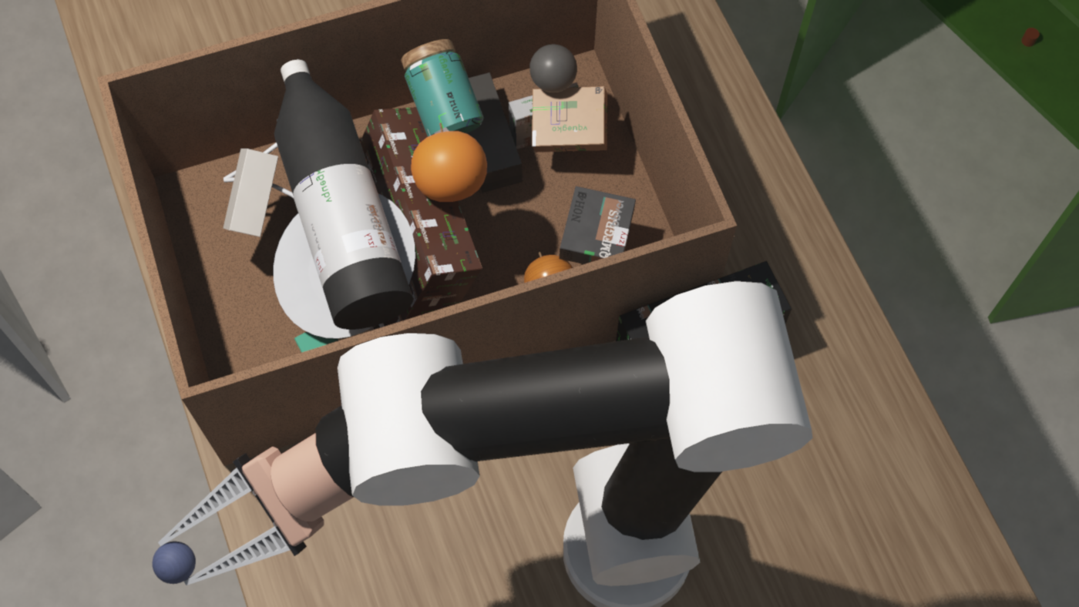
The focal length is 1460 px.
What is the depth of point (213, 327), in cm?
172.4
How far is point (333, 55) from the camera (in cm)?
170.4
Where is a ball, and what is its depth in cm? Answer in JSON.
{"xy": [173, 562], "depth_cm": 135.1}
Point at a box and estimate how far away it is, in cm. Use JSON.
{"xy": [569, 119], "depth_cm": 173.9}
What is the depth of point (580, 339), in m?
1.682
